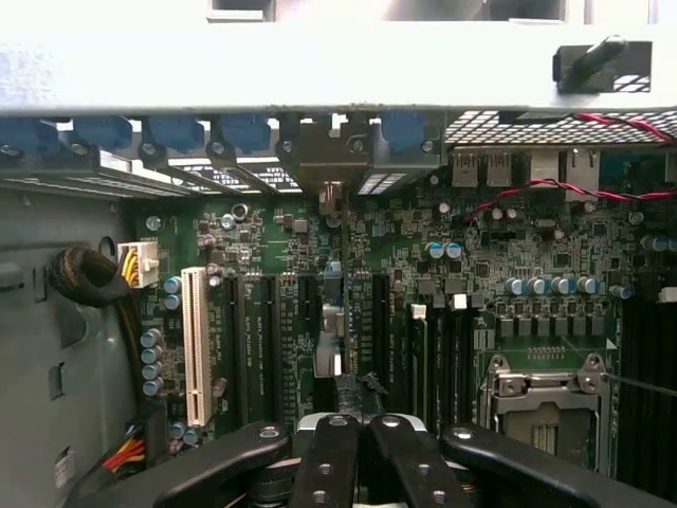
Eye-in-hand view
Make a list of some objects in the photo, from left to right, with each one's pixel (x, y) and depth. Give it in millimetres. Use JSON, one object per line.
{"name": "blue plastic clip", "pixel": [37, 137], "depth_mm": 110}
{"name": "blue plastic clip", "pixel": [112, 133], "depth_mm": 111}
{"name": "white power connector", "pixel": [148, 262], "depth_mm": 217}
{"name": "blue capacitor", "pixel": [149, 356], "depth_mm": 228}
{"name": "blue capacitor", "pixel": [151, 387], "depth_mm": 229}
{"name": "blue capacitor", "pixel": [151, 372], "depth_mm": 228}
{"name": "blue capacitor", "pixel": [152, 337], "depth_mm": 228}
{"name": "blue capacitor", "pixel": [171, 302], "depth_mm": 227}
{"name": "blue capacitor", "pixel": [172, 285], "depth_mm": 227}
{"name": "blue capacitor", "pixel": [177, 431], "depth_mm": 232}
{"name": "blue plastic clip", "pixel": [183, 134], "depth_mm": 110}
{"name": "blue capacitor", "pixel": [191, 436], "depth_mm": 232}
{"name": "white PCI slot", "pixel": [194, 278], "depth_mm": 220}
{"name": "black memory slot", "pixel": [233, 288], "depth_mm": 226}
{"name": "blue plastic clip", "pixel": [248, 132], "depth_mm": 110}
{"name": "black memory slot", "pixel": [271, 345], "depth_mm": 234}
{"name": "black memory slot", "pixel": [381, 316], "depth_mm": 227}
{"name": "blue plastic clip", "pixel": [403, 130], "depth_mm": 111}
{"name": "blue capacitor", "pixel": [453, 250], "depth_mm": 226}
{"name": "green motherboard", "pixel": [506, 319], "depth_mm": 231}

